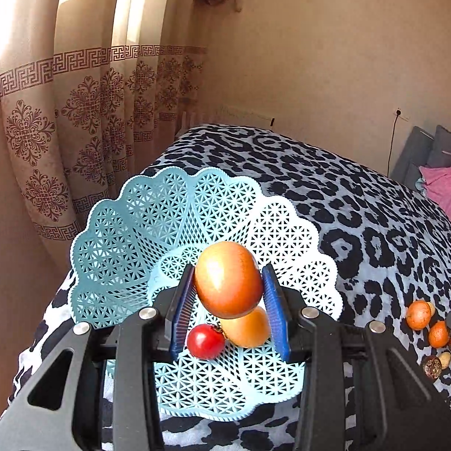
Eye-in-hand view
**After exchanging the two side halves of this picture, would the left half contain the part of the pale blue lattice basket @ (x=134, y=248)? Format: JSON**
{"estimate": "no"}

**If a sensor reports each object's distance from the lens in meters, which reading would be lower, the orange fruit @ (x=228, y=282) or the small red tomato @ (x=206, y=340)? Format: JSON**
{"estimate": "the orange fruit"}

